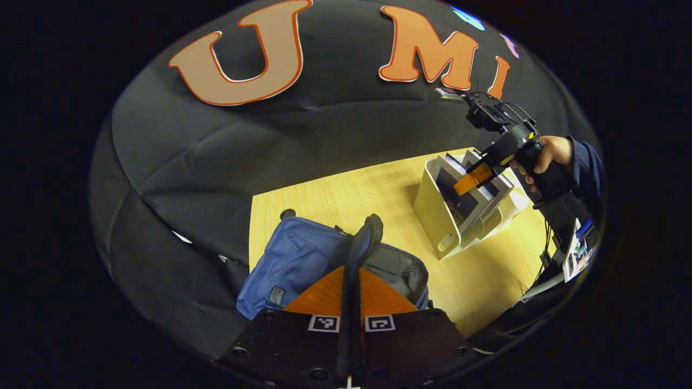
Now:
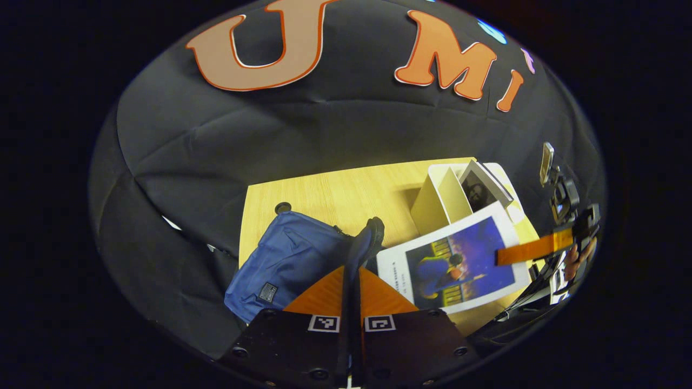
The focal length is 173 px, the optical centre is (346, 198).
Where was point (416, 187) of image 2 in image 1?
[416, 183]
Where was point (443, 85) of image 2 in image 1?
[430, 79]
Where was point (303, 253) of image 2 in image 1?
[307, 255]
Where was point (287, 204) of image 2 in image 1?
[292, 211]
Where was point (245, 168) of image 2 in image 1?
[247, 179]
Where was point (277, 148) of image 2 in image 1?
[275, 157]
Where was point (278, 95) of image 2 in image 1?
[269, 106]
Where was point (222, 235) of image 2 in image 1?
[232, 246]
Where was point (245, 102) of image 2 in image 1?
[239, 115]
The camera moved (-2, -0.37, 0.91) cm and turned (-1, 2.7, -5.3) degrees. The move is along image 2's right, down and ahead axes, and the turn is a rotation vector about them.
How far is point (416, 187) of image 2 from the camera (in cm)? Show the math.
Match in image 1: (416, 183)
Lens distortion: small
Without the rotation = (416, 183) rotated by (1, -2.7, 5.3) degrees = (408, 186)
Disparity in x = 408 − 416 = -8 px, too small to triangulate
Depth ≈ 61.3 cm
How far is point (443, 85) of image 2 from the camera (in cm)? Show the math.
Match in image 1: (430, 79)
Lens distortion: too large to triangulate
Depth ≈ 33.4 cm
